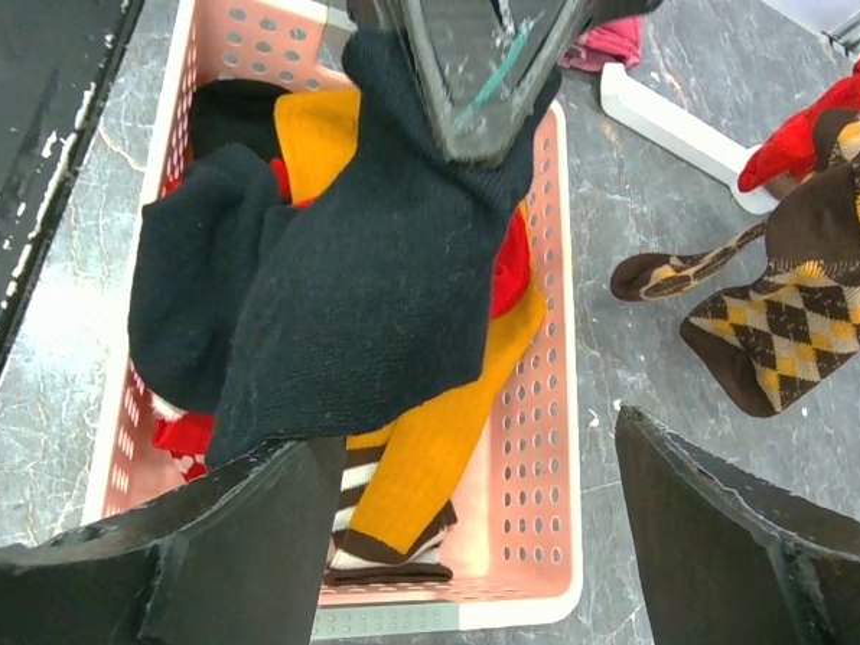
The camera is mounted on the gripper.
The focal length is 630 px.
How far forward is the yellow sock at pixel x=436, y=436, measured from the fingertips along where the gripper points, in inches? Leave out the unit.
3.4
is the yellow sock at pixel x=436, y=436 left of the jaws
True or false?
True.
